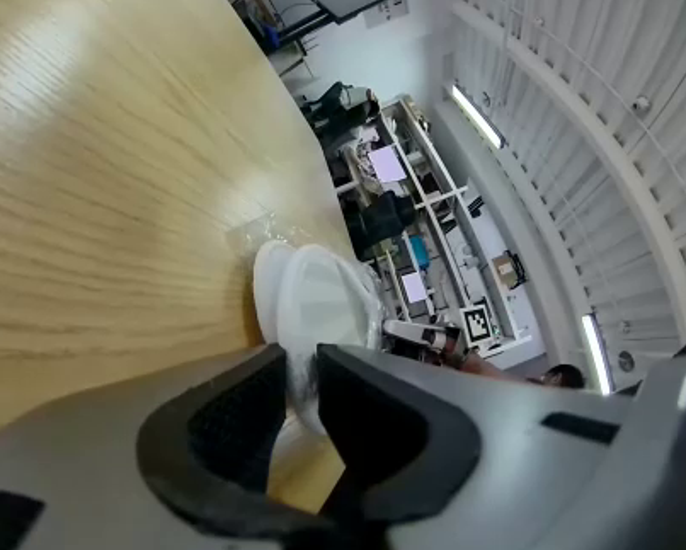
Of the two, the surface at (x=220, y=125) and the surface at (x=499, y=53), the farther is the surface at (x=499, y=53).
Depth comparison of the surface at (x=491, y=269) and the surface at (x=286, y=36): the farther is the surface at (x=491, y=269).
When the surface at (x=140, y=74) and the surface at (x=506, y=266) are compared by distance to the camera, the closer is the surface at (x=140, y=74).
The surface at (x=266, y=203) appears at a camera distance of 0.20 m.
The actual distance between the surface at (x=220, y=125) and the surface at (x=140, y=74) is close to 0.08 m.
